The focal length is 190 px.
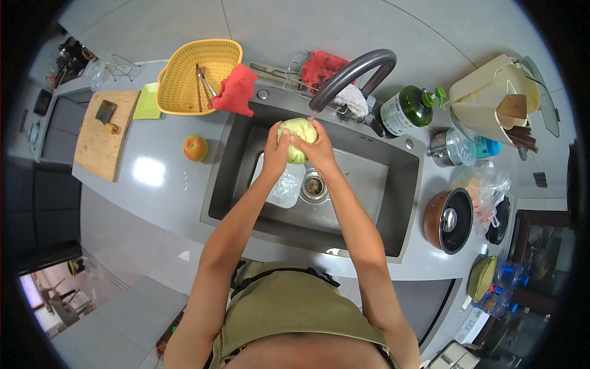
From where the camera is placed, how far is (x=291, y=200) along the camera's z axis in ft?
2.23

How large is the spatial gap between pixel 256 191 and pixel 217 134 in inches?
9.91

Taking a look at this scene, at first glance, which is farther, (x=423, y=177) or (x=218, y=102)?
(x=423, y=177)

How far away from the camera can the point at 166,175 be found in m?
0.48

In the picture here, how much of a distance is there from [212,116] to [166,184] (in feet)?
0.83

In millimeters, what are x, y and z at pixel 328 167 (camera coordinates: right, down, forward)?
(70, -39, 380)

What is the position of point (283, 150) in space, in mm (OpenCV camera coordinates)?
(-21, -76, 391)

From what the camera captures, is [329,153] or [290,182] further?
[290,182]

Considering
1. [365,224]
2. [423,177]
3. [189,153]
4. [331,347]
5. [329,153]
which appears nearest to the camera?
[331,347]

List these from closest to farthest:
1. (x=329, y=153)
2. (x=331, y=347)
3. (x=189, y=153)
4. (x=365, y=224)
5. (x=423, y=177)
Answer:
(x=331, y=347) → (x=365, y=224) → (x=329, y=153) → (x=189, y=153) → (x=423, y=177)

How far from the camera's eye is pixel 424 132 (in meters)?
0.55

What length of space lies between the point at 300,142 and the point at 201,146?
0.26 m

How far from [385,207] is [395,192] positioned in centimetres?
8.1

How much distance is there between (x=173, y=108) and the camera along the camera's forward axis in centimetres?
43.8

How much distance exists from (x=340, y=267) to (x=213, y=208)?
41.0 centimetres

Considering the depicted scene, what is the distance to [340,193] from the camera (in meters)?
0.38

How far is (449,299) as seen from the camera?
1.926 feet

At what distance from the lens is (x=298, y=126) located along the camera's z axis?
1.332ft

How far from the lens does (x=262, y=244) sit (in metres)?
0.50

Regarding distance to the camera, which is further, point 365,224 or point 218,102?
point 218,102

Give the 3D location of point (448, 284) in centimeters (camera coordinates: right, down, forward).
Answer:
(82.0, 51.8, 63.9)

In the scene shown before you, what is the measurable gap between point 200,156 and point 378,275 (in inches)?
19.77

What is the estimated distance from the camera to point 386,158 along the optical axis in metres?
0.75
